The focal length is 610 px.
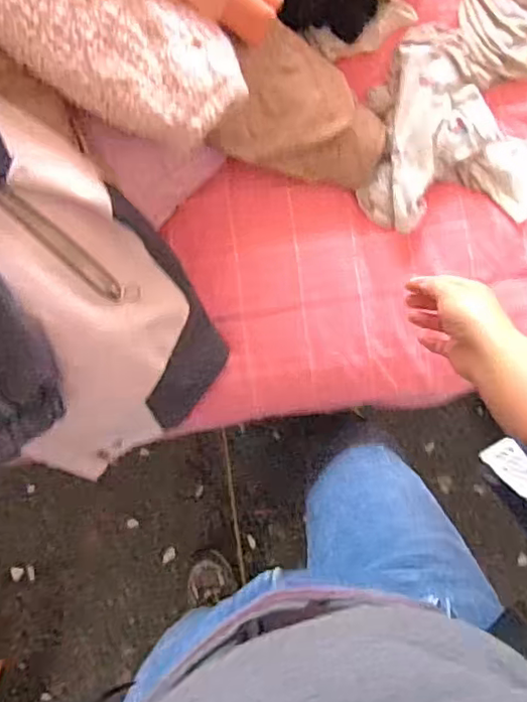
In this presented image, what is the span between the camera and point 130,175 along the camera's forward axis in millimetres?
621

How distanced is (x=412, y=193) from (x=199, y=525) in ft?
2.62

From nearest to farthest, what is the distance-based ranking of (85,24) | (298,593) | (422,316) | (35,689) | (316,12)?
(298,593) < (85,24) < (422,316) < (316,12) < (35,689)

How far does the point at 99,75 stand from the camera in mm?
512

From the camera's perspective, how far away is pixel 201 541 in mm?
1215

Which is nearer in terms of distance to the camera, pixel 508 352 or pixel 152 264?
pixel 508 352

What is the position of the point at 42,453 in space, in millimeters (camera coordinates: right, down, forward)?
(-226, 102, 664)

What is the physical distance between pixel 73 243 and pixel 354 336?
32.4cm

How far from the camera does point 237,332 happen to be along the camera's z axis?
0.69 metres

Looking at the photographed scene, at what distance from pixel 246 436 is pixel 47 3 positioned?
86.9cm

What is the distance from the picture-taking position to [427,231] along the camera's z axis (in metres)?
0.70

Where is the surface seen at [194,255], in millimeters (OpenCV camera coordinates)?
(-76, -111, 691)

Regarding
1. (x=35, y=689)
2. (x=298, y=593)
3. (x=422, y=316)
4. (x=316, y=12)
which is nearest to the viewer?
(x=298, y=593)

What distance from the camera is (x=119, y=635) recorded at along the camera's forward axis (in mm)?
1185

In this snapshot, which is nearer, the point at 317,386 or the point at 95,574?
the point at 317,386

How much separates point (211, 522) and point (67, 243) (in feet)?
2.58

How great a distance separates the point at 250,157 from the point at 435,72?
234 millimetres

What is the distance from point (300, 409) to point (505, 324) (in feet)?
0.97

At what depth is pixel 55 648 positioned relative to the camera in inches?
46.26

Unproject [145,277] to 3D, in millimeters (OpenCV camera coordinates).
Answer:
(-114, -74, 600)

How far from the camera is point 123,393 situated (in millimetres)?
667

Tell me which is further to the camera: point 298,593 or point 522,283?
point 522,283

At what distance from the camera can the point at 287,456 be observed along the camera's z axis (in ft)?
3.96
